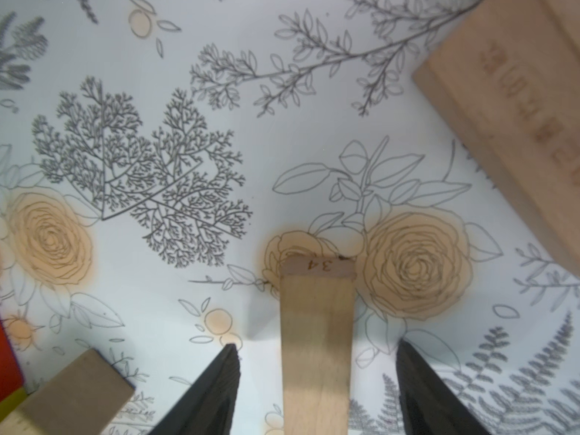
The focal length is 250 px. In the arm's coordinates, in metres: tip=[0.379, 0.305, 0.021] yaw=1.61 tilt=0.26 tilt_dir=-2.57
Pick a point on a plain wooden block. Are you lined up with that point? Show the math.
Plain wooden block: pixel (317, 299)
Spot straight below the gripper: (315, 356)
Gap right in the picture ≈ 0.001 m
Gap up in the picture ≈ 0.028 m
Picture right, in the arm's axes = (cos(yaw), sin(yaw)) = (cos(1.61), sin(1.61)) = (-0.039, 0.999)
Picture up, in the arm's axes = (-sin(yaw), cos(yaw)) = (-0.999, -0.039)
Move = gap right × picture right + gap up × picture up = 0.001 × (-0.039, 0.999) + 0.028 × (-0.999, -0.039) = (-0.028, 0.000) m
Target = tip + move = (0.379, 0.305) + (-0.028, 0.000) = (0.351, 0.305) m
Distance to move = √((-0.028)² + 0.000²) = 0.028 m
Lined up (within 0.02 m)? 0.028 ≥ 0.02, so no
